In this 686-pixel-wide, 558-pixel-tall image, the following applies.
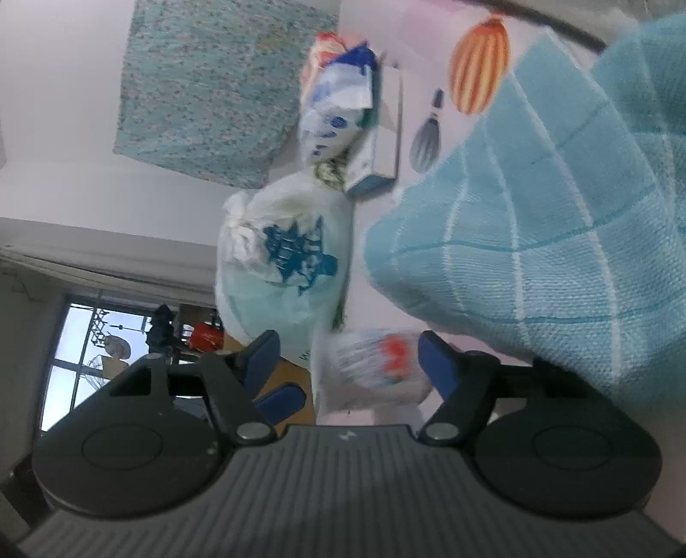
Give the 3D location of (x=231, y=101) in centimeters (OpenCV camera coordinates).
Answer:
(-64.3, -92.3, 153.6)

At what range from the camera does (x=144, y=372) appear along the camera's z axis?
0.076 m

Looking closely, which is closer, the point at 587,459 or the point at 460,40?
the point at 587,459

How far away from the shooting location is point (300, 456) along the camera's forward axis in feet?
0.168

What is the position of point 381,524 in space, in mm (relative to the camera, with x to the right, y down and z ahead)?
(5, 39, 36)

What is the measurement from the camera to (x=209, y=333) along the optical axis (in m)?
2.636

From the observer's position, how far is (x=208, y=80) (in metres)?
1.411

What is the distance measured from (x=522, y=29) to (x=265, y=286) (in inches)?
12.10

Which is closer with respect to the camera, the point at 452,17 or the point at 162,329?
the point at 452,17

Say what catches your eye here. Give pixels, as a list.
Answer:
- blue checked towel [535,240]

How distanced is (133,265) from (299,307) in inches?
82.66

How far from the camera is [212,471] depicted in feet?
0.147

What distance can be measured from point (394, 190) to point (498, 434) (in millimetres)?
225

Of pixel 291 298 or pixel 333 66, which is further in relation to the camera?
pixel 291 298

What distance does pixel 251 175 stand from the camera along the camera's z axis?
1929 millimetres

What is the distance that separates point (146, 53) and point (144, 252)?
1268 millimetres

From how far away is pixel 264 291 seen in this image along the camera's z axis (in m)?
0.319

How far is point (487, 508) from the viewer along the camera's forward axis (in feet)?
0.120
